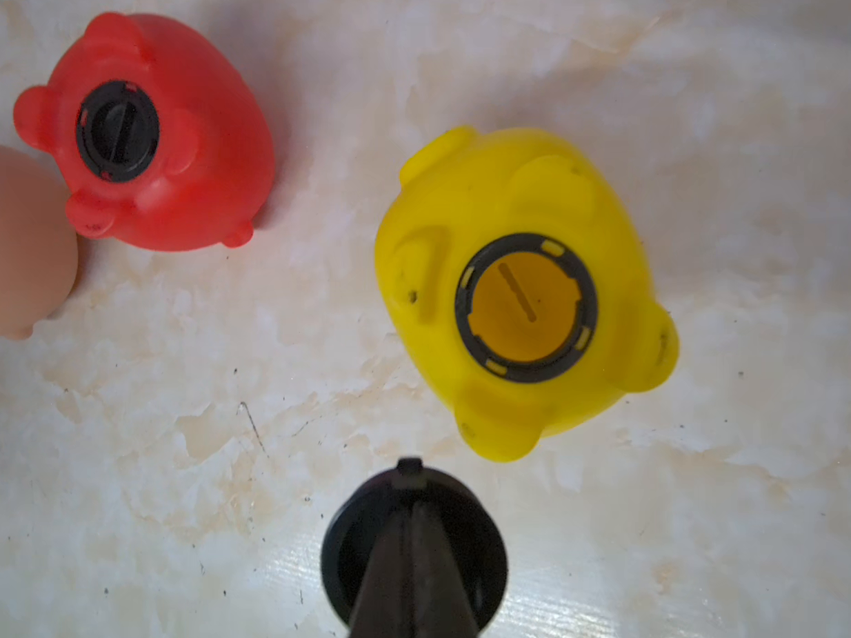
1. Were the glossy red piggy bank at column 146, row 116 swapped with the yellow piggy bank at column 536, row 329, would the glossy red piggy bank at column 146, row 116 move toward the left side of the frame?
(A) no
(B) yes
A
2. Shifting the glossy red piggy bank at column 146, row 116 which way, right or left in the camera view, would widen the horizontal gap between it and the yellow piggy bank at column 536, row 329?
(A) right
(B) left
B
3. If the photo is revealed on screen with a downward wipe, which of the glossy red piggy bank at column 146, row 116 or the yellow piggy bank at column 536, row 329 shows up first?
(A) the glossy red piggy bank
(B) the yellow piggy bank
A
4. If the items were numbered upward starting from the bottom of the picture, which of the glossy red piggy bank at column 146, row 116 or the yellow piggy bank at column 536, row 329 gets the larger number?
(A) the glossy red piggy bank
(B) the yellow piggy bank
A
